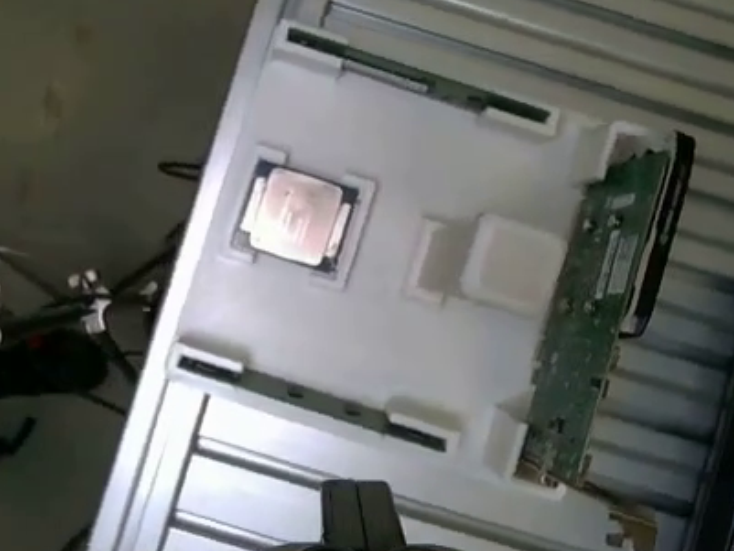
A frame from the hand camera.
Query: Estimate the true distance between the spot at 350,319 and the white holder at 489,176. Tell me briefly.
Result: roughly 10.2 centimetres
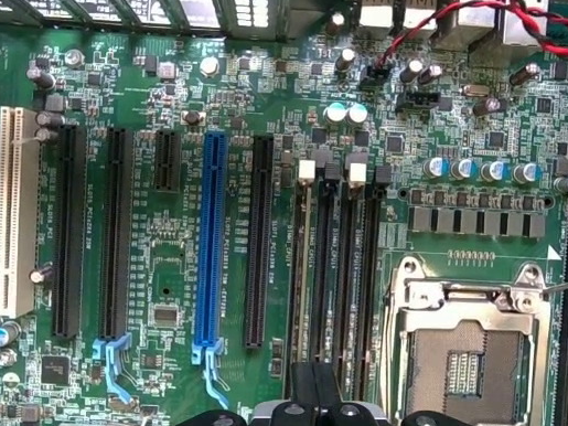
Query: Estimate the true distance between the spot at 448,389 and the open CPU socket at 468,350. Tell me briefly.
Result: roughly 2.0 centimetres
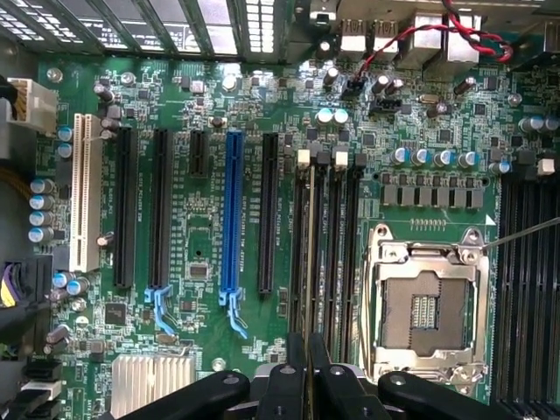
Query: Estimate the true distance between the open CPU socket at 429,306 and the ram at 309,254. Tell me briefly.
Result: roughly 8.0 centimetres
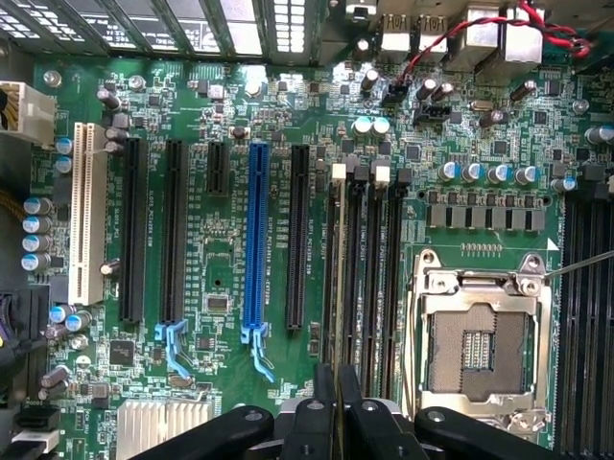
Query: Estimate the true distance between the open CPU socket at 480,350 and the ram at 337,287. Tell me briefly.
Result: roughly 8.2 centimetres
